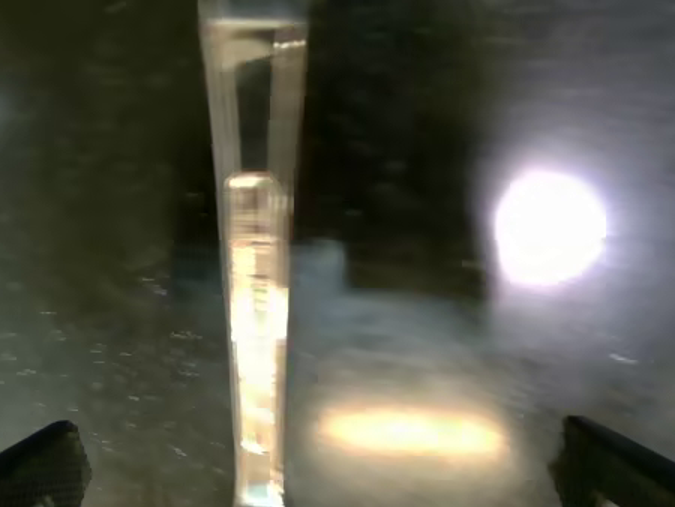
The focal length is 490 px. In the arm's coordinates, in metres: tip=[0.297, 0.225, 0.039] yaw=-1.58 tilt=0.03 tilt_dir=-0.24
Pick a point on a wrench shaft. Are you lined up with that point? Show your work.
Wrench shaft: at (255, 302)
Spot straight below the gripper: (316, 355)
Offset right in the picture: about -0.014 m
Offset up in the picture: about 0.015 m
Picture right, in the arm's axes = (cos(yaw), sin(yaw)) = (cos(-1.58), sin(-1.58)) = (-0.009, -1.000)
Picture up, in the arm's axes = (-sin(yaw), cos(yaw)) = (1.000, -0.009)
Move = offset right * picture right + offset up * picture up = -0.014 * (-0.009, -1.000) + 0.015 * (1.000, -0.009) = (0.015, 0.014) m
New position = tip + move = (0.297, 0.225) + (0.015, 0.014) = (0.312, 0.239) m
Distance to move = sqrt(0.015^2 + 0.014^2) = 0.021 m
Lined up (within 0.02 m)? 0.021 >= 0.02, so no
